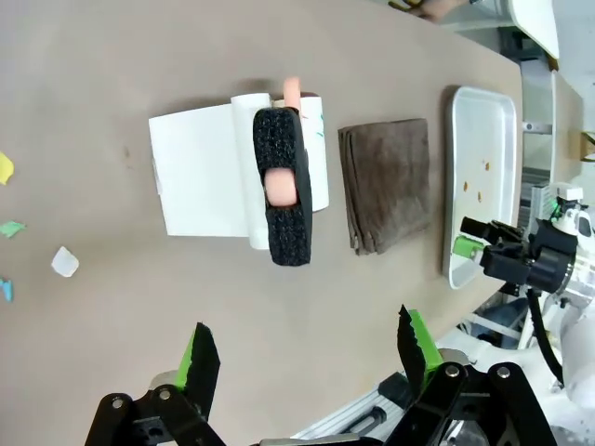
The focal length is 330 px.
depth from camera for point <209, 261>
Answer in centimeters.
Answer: 31.6 centimeters
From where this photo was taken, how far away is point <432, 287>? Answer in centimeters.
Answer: 58.9 centimeters
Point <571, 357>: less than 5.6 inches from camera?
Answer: no
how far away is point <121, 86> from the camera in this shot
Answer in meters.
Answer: 0.228 meters
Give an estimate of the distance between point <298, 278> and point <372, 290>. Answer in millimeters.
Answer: 140 millimeters
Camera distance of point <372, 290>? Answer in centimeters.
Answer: 47.8 centimeters
